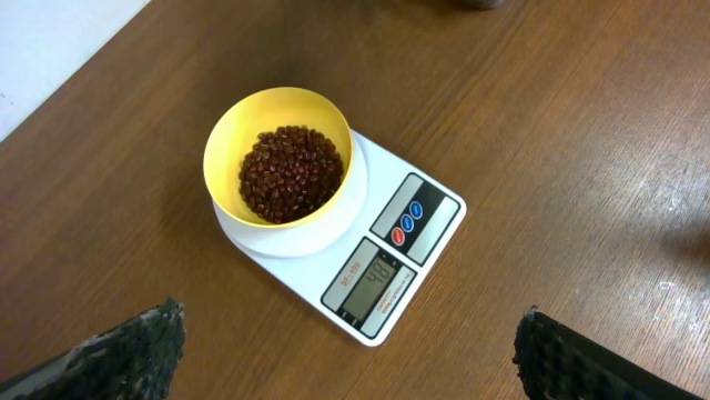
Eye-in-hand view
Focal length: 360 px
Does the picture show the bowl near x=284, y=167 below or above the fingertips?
Above.
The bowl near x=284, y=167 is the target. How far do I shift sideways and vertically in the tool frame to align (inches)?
Left 2.4 in, down 1.5 in.
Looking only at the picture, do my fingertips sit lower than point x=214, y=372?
No.
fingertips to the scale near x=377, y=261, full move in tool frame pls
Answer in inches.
Right 0.8 in, down 4.4 in, forward 7.3 in.
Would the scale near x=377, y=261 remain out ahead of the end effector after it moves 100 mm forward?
Yes.
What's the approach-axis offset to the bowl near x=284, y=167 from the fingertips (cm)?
Approx. 22.3 cm.
